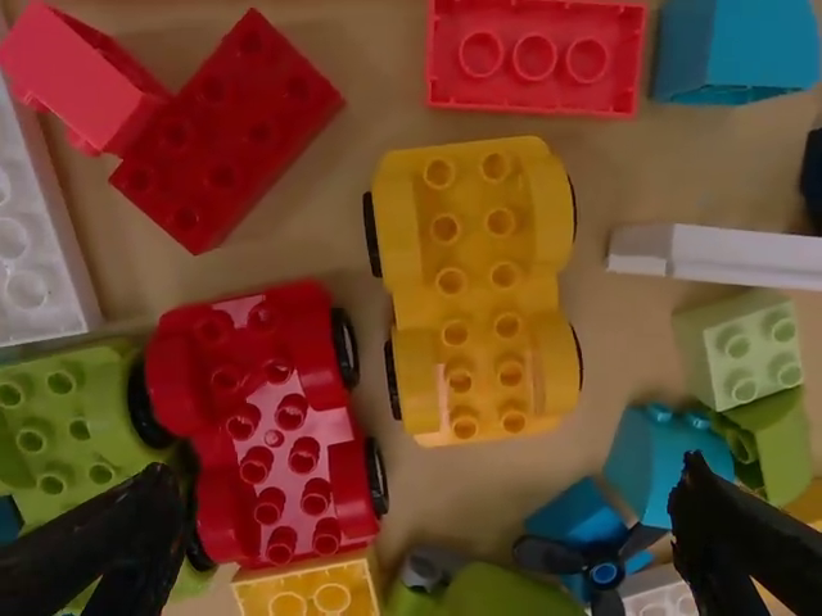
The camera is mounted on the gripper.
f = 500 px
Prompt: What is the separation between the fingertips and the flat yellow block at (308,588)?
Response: About 11.0 centimeters.

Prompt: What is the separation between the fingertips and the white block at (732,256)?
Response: About 10.9 centimeters.

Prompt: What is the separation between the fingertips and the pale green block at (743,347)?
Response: About 13.2 centimeters.

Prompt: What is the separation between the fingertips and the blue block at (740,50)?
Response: About 14.3 centimeters.

